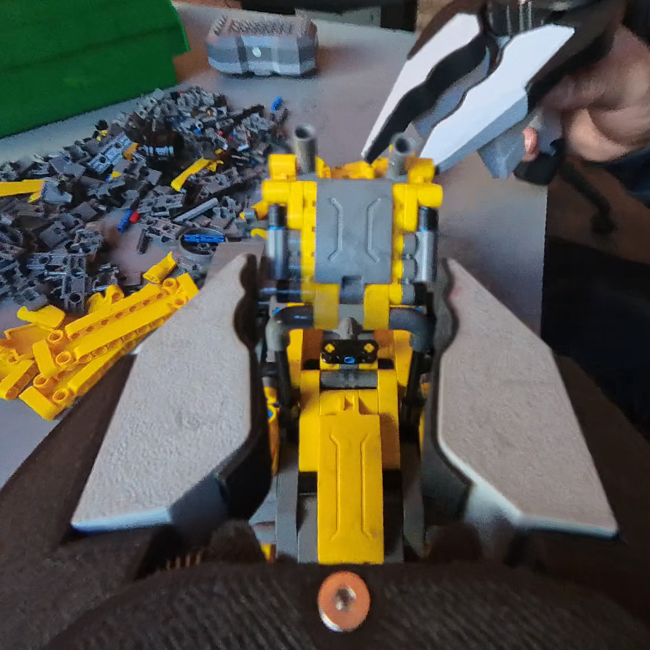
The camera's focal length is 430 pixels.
farthest of the grey pipe at (401, 146) and the grey block at (262, 47) - The grey block.
farthest of the spot at (432, 334) and the spot at (418, 542) - The spot at (418, 542).
farthest of the spot at (523, 500) and the spot at (601, 234) - The spot at (601, 234).
farthest of the spot at (336, 521) and the spot at (642, 442) - The spot at (336, 521).
estimated depth of the spot at (83, 510) - 6.7 cm.
Distance (the grey pipe at (401, 146), the grey block at (262, 47)) - 33.5 cm.
the spot at (432, 334)–the spot at (601, 234) distance - 131.8 cm.
point-to-point distance the spot at (418, 542)–the spot at (523, 500) - 11.0 cm.
